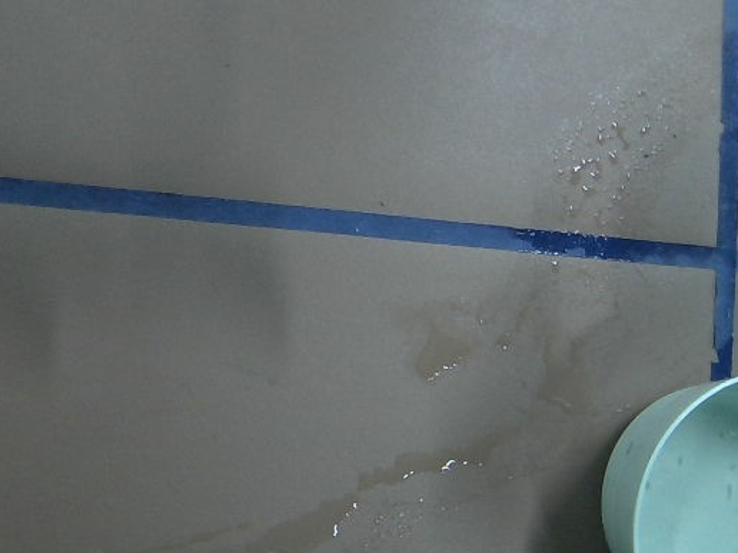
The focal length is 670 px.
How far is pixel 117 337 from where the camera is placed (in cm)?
25.3

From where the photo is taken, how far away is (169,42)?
0.26 metres

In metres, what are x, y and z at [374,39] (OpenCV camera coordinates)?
(0.002, -0.098, 0.277)

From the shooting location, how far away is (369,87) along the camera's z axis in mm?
276

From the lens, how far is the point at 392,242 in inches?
10.80

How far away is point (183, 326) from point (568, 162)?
0.576ft

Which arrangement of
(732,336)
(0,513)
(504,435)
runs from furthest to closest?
1. (732,336)
2. (504,435)
3. (0,513)

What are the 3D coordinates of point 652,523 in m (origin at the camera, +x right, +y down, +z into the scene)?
(0.120, 0.105, 0.281)

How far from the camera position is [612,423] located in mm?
288

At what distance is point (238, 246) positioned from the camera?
10.35 inches

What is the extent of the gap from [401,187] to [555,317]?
0.09m

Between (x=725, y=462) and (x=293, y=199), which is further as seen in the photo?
(x=725, y=462)

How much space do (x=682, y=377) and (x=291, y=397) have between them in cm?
17.2

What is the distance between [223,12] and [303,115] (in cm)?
5.1

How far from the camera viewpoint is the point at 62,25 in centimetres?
25.5

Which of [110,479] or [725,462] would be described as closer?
[110,479]

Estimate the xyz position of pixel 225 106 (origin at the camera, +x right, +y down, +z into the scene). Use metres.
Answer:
(-0.057, -0.068, 0.264)

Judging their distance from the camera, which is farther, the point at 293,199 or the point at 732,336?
the point at 732,336

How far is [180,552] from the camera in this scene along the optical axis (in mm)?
253

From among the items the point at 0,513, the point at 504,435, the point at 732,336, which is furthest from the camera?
the point at 732,336

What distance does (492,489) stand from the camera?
0.28 meters

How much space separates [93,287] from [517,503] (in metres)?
0.19

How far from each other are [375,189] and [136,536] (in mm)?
165
